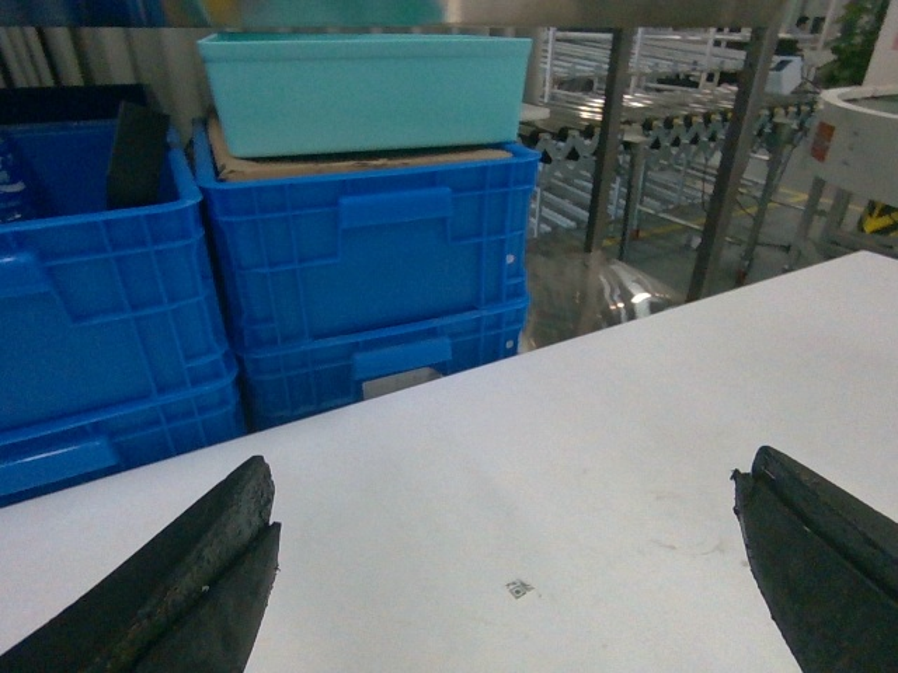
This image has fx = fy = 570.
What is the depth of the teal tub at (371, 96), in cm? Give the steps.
Real size ≈ 29.9 cm
Edge pixels: (213, 96), (522, 96)
Size in pixels = 522 - 213 = 309 px
Distance from the camera = focal length × real size / size in pixels = 570 × 29.9 / 309 = 55.2 cm
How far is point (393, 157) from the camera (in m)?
0.577
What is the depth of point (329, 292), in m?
0.531
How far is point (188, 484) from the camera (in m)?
0.453
